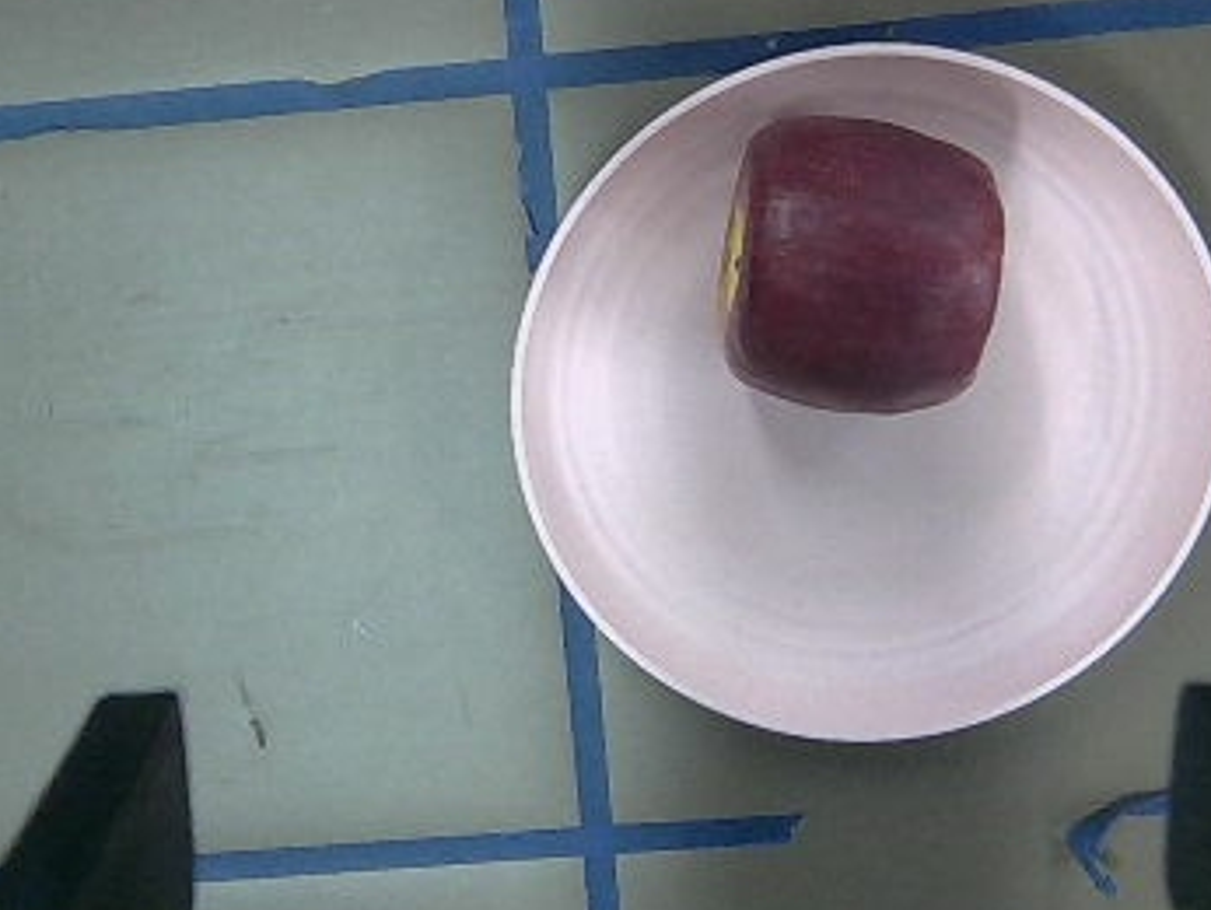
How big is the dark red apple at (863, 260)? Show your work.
Real span ≈ 7.1 cm
Opposite edges: (839, 406), (886, 123)
Span in pixels = √((886 − 839)² + (406 − 123)²) = 287 px
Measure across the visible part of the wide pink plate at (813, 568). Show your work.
Real span ≈ 19.6 cm
Opposite edges: (873, 47), (873, 736)
Span in pixels = 736 − 47 = 689 px
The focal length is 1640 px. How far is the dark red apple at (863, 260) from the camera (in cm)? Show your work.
Depth = focal length × real span / span in pixels = 1640 × 7.1 / 287 = 40.6 cm
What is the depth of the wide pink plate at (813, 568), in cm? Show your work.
Depth = focal length × real span / span in pixels = 1640 × 19.6 / 689 = 46.7 cm
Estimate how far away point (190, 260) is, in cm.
47.6
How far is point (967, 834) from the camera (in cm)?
50.3
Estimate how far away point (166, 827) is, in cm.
13.9
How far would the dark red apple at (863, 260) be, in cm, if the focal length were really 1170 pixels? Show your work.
Depth = focal length × real span / span in pixels = 1170 × 7.1 / 287 = 28.9 cm
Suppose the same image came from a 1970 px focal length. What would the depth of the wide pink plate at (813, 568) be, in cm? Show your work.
Depth = focal length × real span / span in pixels = 1970 × 19.6 / 689 = 56.0 cm
